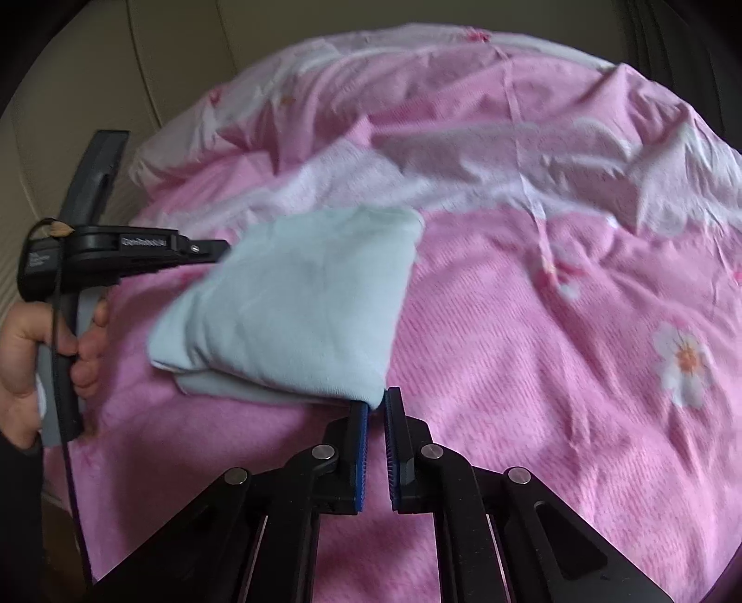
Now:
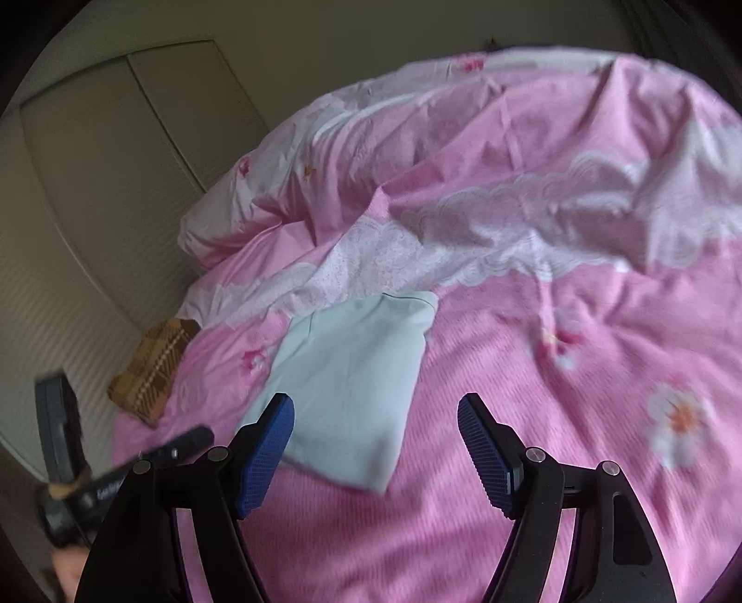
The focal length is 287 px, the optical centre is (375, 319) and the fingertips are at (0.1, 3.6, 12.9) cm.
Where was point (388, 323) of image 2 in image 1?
[369, 231]
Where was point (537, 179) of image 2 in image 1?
[537, 129]
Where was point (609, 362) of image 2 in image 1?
[612, 297]
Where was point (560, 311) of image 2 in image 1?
[558, 246]
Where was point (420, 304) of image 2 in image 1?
[407, 217]
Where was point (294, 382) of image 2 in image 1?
[249, 285]
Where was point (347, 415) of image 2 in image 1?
[318, 317]
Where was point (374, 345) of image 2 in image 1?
[351, 252]
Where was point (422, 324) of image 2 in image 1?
[412, 233]
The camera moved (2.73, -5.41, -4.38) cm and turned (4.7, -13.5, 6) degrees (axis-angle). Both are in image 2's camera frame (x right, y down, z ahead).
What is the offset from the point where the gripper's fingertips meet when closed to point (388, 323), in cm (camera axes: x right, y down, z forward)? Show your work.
In image 1: (369, 231)
Lens distortion: small
With the camera's turn undone = (369, 231) rotated by (-4.7, 13.5, -6) degrees = (429, 252)
Shift in y = 252 - 323 = -71 px
Pixels from centre = 252 - 319 = -67 px
Depth = (focal length · move down - pixels from centre · move ahead) / shift = (287 · (-5.41) - (-67) · (-4.38)) / (-71) = (-1552.67 - 293.46) / (-71) = -1846.13 / (-71) = 26.0 cm
Right of the camera = (x - centre x) · depth / focal length = (388 - 375) · 26.0 / 287 = 1.2 cm
Down from the camera = (y - centre y) · depth / focal length = (323 - 319) · 26.0 / 287 = 0.4 cm
From the fingertips = (right, down, depth) - fingertips = (1.2, 0.4, 26.0) - (0.1, 3.6, 12.9) = (1.1, -3.2, 13.1) cm
If I closed now, would that point be between the fingertips? no
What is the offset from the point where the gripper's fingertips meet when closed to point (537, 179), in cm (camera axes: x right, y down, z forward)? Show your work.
In image 1: (537, 129)
Lens distortion: too large to triangulate
Depth by eye ≈ 23.5 cm
Right of the camera ≈ 16.8 cm
Down from the camera ≈ -14.5 cm
From the fingertips = (right, down, depth) - fingertips = (16.8, -14.5, 23.5) - (0.1, 3.6, 12.9) = (16.7, -18.1, 10.6) cm
If I closed now, would that point be between the fingertips? no
